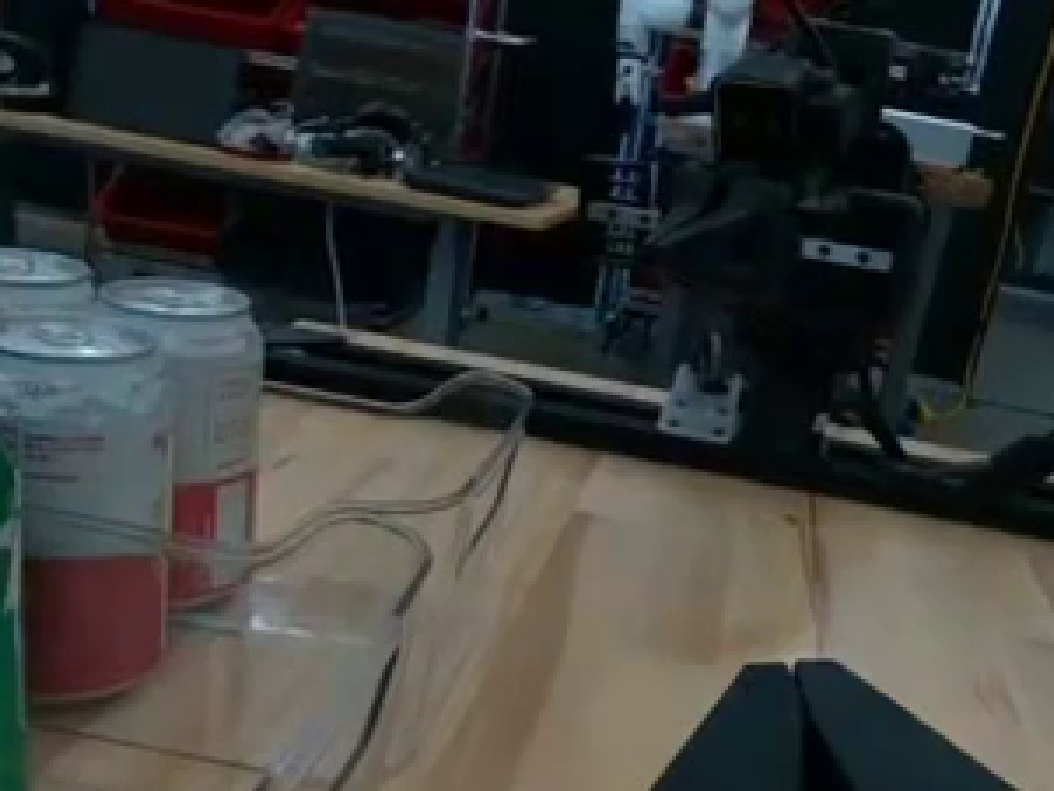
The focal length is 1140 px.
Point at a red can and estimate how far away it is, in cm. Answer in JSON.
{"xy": [71, 372], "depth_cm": 34.7}
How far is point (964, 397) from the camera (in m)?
4.192
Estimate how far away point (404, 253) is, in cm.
305.8
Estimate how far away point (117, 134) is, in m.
2.558
